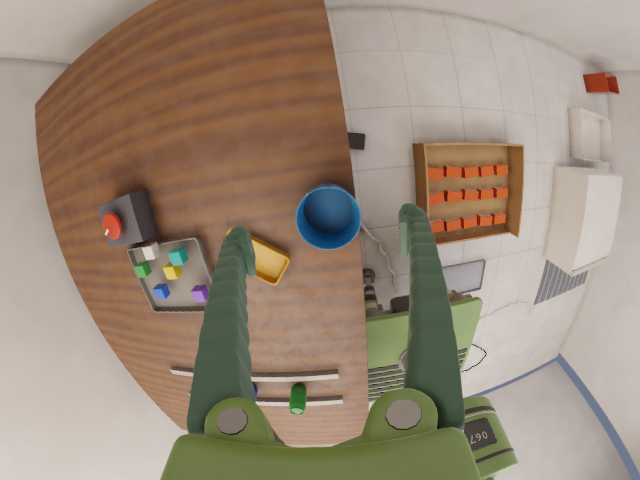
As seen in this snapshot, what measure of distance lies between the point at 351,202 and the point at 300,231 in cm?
10.7

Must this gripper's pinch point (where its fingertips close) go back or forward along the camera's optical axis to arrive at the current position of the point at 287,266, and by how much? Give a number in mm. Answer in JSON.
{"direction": "forward", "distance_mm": 243}

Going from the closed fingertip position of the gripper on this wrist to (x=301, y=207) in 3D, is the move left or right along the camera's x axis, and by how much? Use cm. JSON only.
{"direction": "left", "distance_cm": 3.5}

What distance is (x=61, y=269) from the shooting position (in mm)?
576

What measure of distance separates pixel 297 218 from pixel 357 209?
94 millimetres

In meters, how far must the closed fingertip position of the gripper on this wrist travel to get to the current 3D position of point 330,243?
0.169

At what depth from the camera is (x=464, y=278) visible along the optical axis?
133.8 cm

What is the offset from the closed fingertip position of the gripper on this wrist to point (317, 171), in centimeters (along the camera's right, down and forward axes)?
(-0.9, -11.2, 17.6)

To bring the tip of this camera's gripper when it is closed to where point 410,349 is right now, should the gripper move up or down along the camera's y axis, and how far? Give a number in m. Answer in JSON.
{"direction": "down", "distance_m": 0.044}

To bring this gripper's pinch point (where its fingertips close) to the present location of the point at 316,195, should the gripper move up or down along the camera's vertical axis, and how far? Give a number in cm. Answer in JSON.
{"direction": "up", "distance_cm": 7.0}

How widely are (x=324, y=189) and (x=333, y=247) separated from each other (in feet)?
0.335

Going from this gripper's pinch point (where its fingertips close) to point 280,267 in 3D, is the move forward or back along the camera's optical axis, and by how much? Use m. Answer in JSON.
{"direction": "forward", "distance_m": 0.241}

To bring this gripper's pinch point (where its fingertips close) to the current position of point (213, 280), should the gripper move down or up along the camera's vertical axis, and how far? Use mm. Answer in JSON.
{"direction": "down", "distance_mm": 32}

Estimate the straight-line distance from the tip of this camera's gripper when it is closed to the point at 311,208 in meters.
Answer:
0.198

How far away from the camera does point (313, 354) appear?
567mm

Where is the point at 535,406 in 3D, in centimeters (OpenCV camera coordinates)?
(233.9, 180.7, 145.1)

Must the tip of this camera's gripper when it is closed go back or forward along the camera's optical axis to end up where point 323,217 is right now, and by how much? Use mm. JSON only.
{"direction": "forward", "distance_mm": 196}

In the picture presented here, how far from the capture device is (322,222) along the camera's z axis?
0.433m

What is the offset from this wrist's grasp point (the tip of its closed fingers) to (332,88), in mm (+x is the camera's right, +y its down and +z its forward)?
(16, -248, 122)

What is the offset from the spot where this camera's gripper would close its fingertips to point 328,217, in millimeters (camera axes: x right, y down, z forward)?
(10, -34, 196)
